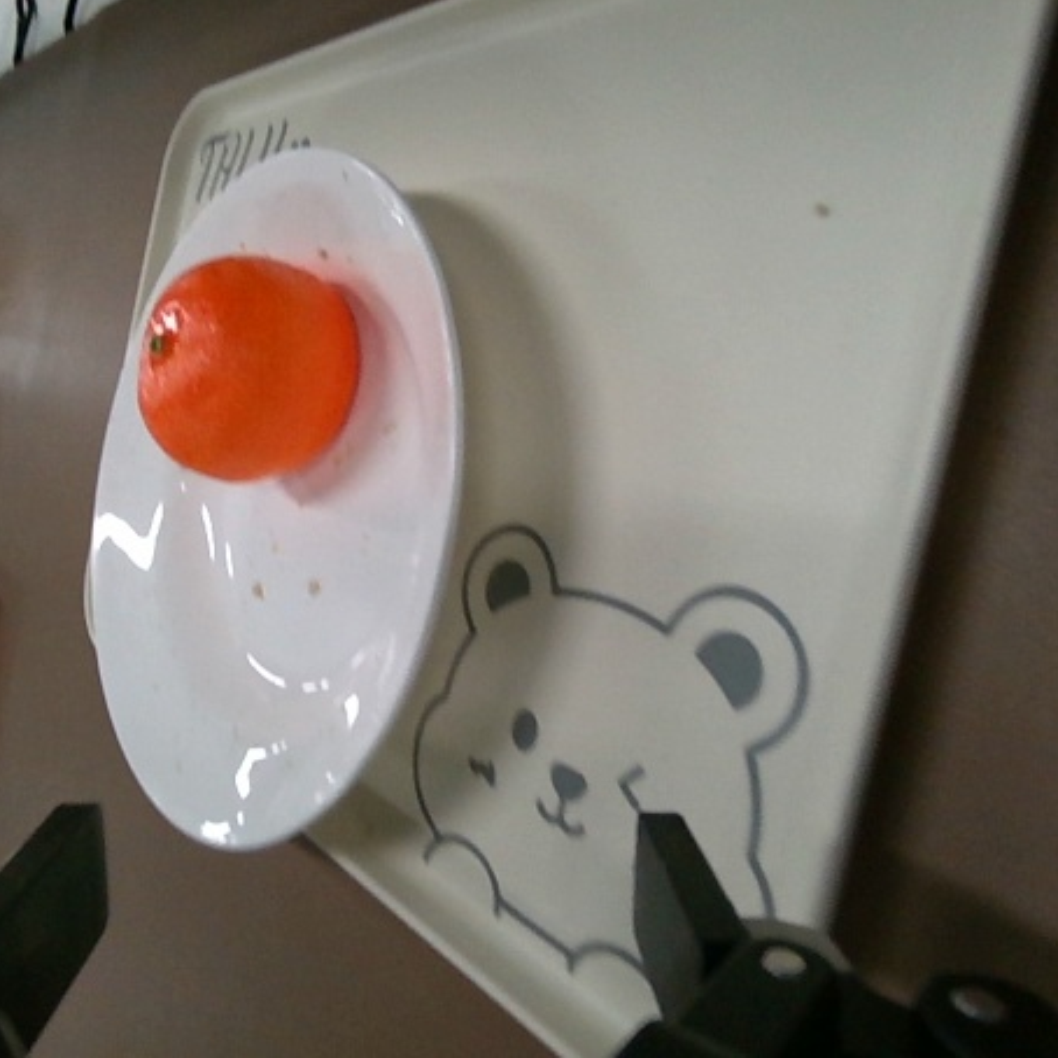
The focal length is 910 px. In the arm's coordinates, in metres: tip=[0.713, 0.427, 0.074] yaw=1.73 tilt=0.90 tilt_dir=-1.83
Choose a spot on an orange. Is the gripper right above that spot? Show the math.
Orange: pixel (250, 364)
Going straight down, the gripper lands at: (618, 796)
Gap right in the image ≈ -0.085 m
Gap up in the image ≈ 0.118 m
Image right, in the arm's axes = (cos(yaw), sin(yaw)) = (cos(1.73), sin(1.73)) = (-0.159, 0.987)
Image up, in the arm's axes = (-sin(yaw), cos(yaw)) = (-0.987, -0.159)
Move = gap right × image right + gap up × image up = -0.085 × (-0.159, 0.987) + 0.118 × (-0.987, -0.159) = (-0.103, -0.103) m
Target = tip + move = (0.713, 0.427) + (-0.103, -0.103) = (0.610, 0.324) m
Distance to move = √((-0.103)² + (-0.103)²) = 0.146 m
Lined up (within 0.02 m)? 0.146 ≥ 0.02, so no
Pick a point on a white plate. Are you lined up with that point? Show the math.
White plate: pixel (259, 609)
Going straight down, the gripper lands at: (618, 796)
Gap right in the image ≈ -0.160 m
Gap up in the image ≈ 0.055 m
Image right, in the arm's axes = (cos(yaw), sin(yaw)) = (cos(1.73), sin(1.73)) = (-0.159, 0.987)
Image up, in the arm's axes = (-sin(yaw), cos(yaw)) = (-0.987, -0.159)
Move = gap right × image right + gap up × image up = -0.160 × (-0.159, 0.987) + 0.055 × (-0.987, -0.159) = (-0.029, -0.167) m
Target = tip + move = (0.713, 0.427) + (-0.029, -0.167) = (0.684, 0.260) m
Distance to move = √((-0.029)² + (-0.167)²) = 0.169 m
Lined up (within 0.02 m)? 0.169 ≥ 0.02, so no
